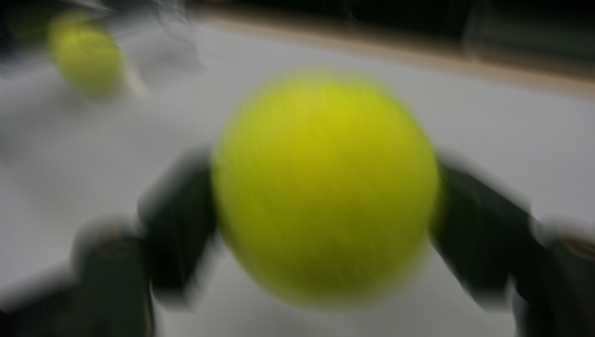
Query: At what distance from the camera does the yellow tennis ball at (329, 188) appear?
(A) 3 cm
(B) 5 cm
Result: B
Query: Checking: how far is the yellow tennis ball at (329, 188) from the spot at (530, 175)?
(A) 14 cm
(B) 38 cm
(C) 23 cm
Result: C
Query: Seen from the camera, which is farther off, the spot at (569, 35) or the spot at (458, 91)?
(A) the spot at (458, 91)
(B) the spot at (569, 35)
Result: B
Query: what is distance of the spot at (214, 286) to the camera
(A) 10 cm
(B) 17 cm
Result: B
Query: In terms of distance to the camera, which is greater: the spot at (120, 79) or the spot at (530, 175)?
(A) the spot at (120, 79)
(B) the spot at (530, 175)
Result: A
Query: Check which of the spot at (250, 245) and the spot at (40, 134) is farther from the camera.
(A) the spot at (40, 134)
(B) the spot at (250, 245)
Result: A
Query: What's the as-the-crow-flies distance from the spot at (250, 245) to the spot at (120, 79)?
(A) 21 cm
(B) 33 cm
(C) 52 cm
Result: B
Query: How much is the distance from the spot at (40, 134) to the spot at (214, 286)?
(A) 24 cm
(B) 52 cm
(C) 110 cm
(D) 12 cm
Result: A
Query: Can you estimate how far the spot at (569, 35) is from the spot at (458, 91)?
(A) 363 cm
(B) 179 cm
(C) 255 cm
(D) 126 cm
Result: D
